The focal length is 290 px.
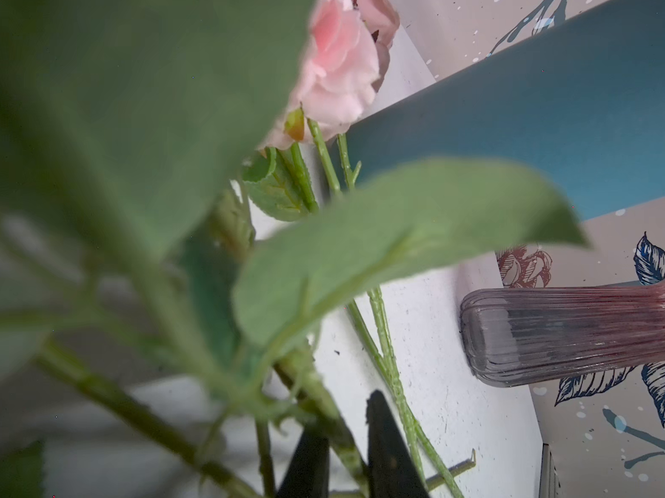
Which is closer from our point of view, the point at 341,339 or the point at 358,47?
the point at 358,47

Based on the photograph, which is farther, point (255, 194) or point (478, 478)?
point (478, 478)

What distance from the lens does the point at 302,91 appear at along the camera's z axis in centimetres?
9.0

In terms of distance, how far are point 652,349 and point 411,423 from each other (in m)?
0.23

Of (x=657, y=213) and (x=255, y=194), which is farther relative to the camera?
(x=657, y=213)

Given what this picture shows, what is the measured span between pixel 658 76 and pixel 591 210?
0.05m

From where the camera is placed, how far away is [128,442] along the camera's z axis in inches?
3.16

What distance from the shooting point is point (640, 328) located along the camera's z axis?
239 millimetres

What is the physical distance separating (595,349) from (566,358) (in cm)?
2.5

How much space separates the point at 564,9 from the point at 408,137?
610mm

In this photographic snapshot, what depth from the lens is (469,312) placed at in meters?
0.32

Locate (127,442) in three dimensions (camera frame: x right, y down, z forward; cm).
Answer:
(-5.3, 4.8, 8.0)

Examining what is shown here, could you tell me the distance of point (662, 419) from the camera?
20.09 inches

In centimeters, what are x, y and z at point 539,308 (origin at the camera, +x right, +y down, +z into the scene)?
(21.3, 5.7, 28.5)

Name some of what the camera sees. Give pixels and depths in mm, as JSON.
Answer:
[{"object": "teal cone vase", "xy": [560, 124], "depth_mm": 107}]

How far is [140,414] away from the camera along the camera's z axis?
0.08 metres

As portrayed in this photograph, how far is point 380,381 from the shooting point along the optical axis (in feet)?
0.58

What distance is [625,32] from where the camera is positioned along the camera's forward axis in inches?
3.79
